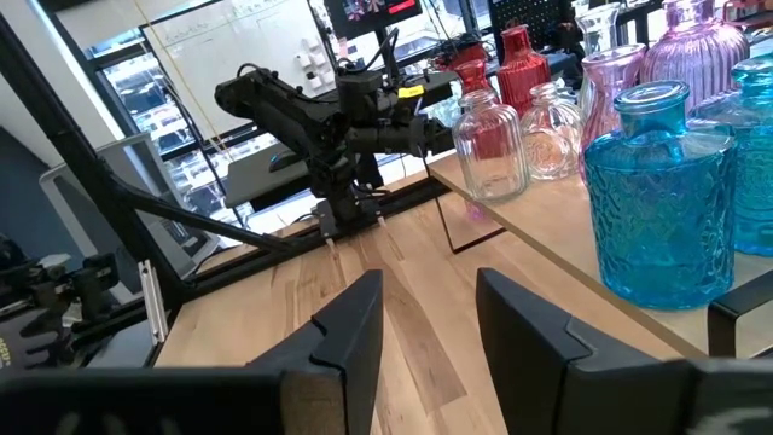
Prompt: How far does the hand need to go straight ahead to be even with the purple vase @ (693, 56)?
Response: roughly 18.3 centimeters

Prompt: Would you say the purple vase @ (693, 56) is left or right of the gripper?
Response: right

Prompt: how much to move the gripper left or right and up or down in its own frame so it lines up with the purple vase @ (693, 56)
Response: right 18.7 centimeters / up 6.6 centimeters

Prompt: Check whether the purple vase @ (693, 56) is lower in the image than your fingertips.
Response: no

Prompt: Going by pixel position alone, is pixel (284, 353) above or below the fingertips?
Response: below

